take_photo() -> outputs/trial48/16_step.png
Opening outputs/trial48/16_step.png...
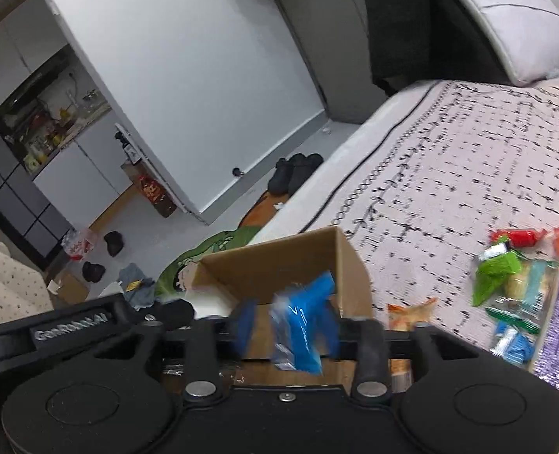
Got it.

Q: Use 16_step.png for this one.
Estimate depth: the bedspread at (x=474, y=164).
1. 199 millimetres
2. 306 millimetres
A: 2
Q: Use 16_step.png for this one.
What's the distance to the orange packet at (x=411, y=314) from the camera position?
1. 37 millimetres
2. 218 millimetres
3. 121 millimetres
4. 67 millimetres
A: 2
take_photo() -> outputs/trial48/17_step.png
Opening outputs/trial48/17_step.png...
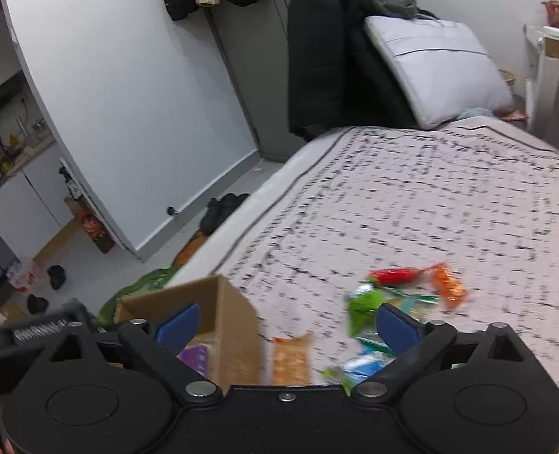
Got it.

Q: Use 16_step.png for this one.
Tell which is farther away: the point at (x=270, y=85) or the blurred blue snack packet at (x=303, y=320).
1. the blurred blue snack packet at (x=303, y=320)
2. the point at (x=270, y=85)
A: 2
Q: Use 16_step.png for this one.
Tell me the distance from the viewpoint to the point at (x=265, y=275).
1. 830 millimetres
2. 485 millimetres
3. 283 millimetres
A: 3
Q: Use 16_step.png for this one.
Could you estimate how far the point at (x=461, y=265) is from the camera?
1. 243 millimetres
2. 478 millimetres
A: 1
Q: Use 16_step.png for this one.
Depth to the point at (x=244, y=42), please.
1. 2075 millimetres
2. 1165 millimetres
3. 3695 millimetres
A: 2
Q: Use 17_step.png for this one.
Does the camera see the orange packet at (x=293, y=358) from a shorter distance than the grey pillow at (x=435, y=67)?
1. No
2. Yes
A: 2
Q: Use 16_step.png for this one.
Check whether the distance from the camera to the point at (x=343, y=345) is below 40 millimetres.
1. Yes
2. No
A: 2
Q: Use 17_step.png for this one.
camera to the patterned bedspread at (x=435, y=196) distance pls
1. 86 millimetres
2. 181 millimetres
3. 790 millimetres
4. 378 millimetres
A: 4
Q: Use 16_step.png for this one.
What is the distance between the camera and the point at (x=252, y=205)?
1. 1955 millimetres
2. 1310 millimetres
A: 2
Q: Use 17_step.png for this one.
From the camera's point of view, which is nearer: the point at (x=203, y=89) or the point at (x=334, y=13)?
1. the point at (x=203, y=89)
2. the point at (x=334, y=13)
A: 2
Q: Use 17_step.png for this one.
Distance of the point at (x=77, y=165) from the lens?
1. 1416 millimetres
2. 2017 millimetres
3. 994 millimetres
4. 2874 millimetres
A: 3
